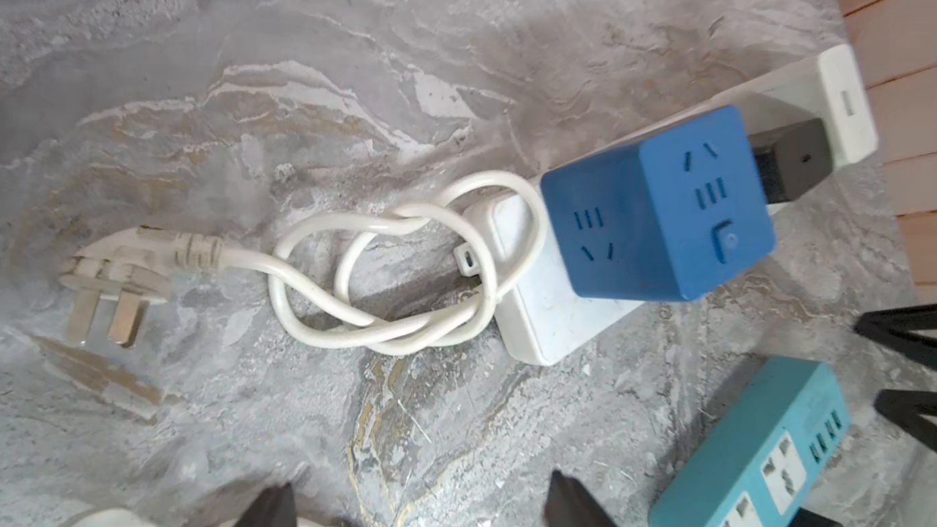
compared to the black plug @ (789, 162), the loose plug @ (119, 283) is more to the left in this shot.
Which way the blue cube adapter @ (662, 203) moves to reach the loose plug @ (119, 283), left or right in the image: left.
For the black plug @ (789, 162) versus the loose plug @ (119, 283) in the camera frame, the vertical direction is up.
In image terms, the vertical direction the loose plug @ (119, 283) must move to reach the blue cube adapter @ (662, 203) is up.
